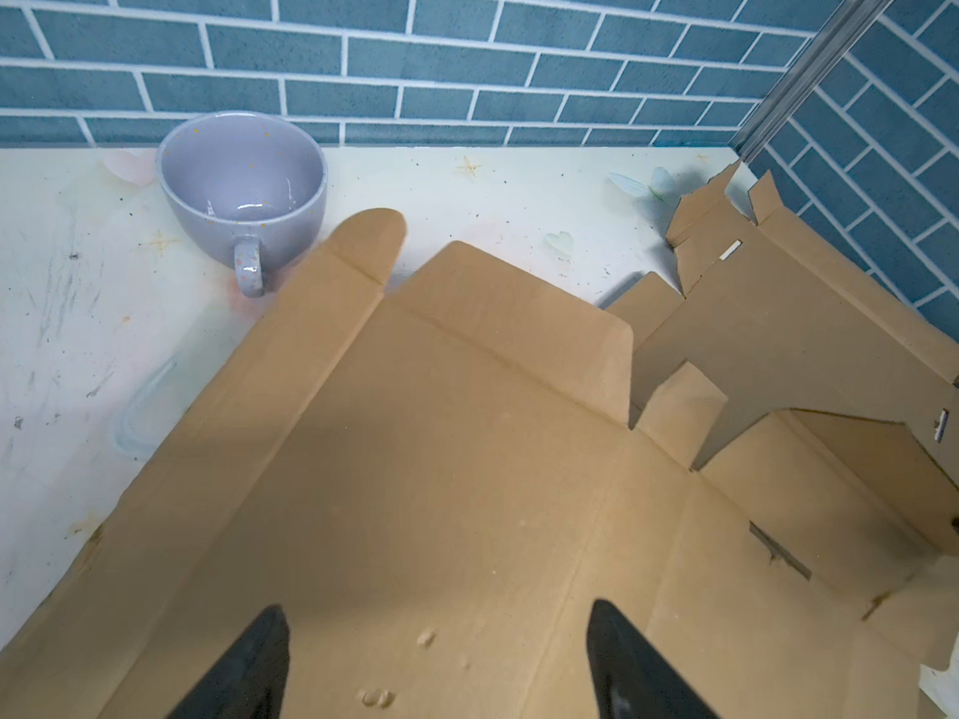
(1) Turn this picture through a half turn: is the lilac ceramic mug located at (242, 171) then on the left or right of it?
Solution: Right
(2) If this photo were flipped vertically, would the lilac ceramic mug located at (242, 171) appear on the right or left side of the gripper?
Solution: Left
